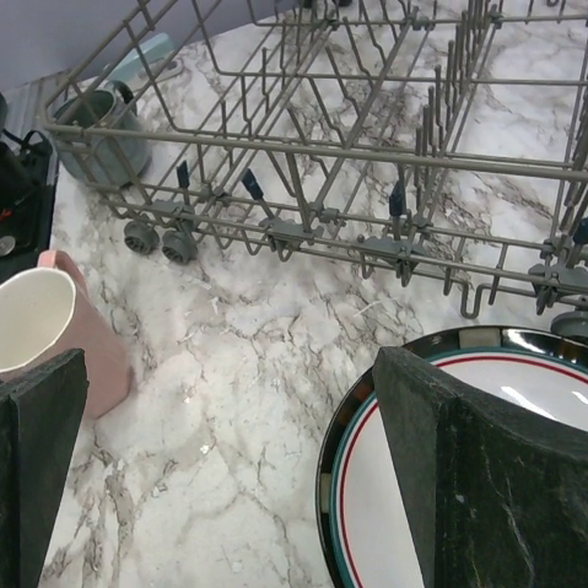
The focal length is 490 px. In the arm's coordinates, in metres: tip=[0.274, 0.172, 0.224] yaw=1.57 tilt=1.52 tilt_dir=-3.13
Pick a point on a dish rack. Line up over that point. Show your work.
Dish rack: pixel (312, 135)
Spot straight below the gripper: (309, 510)
Gap right in the picture ≈ 0.037 m
Gap up in the picture ≈ 0.383 m
Picture right, in the arm's axes = (cos(yaw), sin(yaw)) = (cos(1.57), sin(1.57)) = (0.001, 1.000)
Picture up, in the arm's axes = (-sin(yaw), cos(yaw)) = (-1.000, 0.001)
Move = gap right × picture right + gap up × picture up = 0.037 × (0.001, 1.000) + 0.383 × (-1.000, 0.001) = (-0.383, 0.037) m
Goal = tip + move = (0.274, 0.172) + (-0.383, 0.037) = (-0.109, 0.209) m
Length of the move = √((-0.383)² + 0.037²) = 0.385 m
Lined up before moving (within 0.02 m)? 0.385 ≥ 0.02, so no
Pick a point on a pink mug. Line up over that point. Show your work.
Pink mug: pixel (38, 316)
Spot straight below the gripper: (309, 510)
Gap right in the picture ≈ -0.185 m
Gap up in the picture ≈ 0.133 m
Picture right, in the arm's axes = (cos(yaw), sin(yaw)) = (cos(1.57), sin(1.57)) = (0.001, 1.000)
Picture up, in the arm's axes = (-sin(yaw), cos(yaw)) = (-1.000, 0.001)
Move = gap right × picture right + gap up × picture up = -0.185 × (0.001, 1.000) + 0.133 × (-1.000, 0.001) = (-0.133, -0.185) m
Goal = tip + move = (0.274, 0.172) + (-0.133, -0.185) = (0.141, -0.013) m
Length of the move = √((-0.133)² + (-0.185)²) = 0.228 m
Lined up before moving (within 0.02 m)? 0.228 ≥ 0.02, so no
